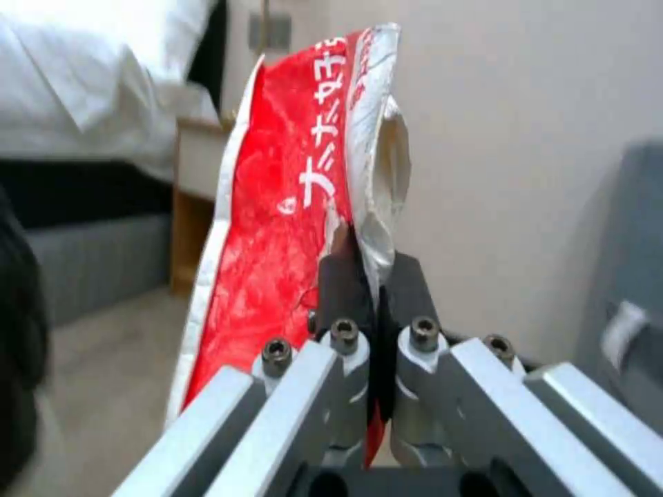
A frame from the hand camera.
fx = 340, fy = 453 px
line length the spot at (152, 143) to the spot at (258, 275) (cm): 92.7
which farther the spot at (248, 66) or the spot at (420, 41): spot at (248, 66)
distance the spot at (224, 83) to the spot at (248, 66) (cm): 12.1
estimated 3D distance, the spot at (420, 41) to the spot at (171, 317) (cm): 101.5
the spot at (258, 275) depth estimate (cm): 15.1
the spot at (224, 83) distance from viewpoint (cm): 136.1
